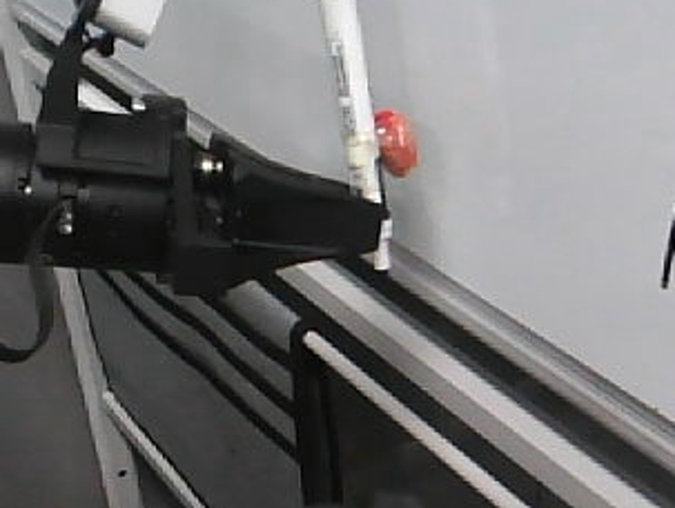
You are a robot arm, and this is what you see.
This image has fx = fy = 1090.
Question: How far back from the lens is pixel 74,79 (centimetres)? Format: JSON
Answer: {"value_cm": 41.0}

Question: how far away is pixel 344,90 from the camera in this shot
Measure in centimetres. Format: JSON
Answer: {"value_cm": 44.1}

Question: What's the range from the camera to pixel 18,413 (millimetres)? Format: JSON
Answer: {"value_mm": 1140}

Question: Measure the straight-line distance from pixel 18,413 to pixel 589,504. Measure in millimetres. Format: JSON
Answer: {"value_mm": 816}

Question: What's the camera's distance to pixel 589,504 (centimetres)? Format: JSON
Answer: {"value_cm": 45.3}

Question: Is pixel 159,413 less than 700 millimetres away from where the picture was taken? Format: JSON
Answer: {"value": false}

